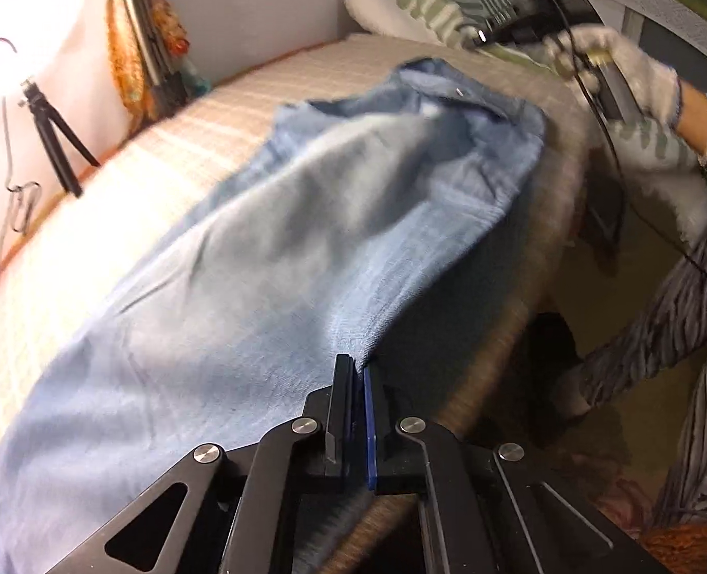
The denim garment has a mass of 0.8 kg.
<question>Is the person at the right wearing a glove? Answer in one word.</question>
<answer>Yes</answer>
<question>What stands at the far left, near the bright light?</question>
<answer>A small black tripod</answer>
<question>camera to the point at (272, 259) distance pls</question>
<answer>17.1 centimeters</answer>
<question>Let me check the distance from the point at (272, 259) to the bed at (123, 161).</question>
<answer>36.4 centimeters</answer>
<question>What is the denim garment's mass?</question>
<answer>The denim garment's mass is 0.8 kg.</answer>
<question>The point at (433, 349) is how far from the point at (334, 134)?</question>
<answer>16.6 centimeters</answer>
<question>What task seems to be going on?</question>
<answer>Handling or folding a denim garment</answer>
